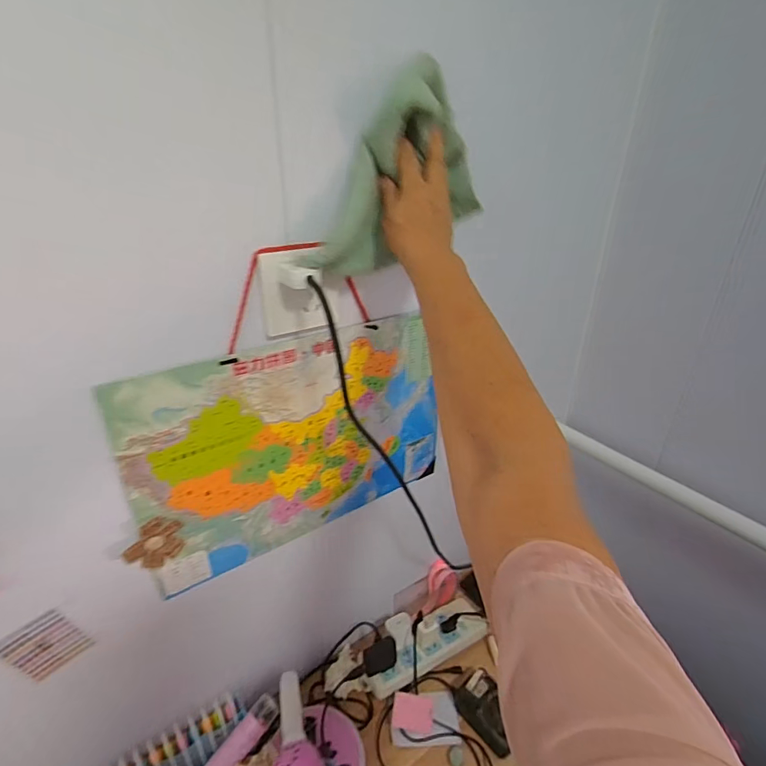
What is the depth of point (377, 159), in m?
0.44
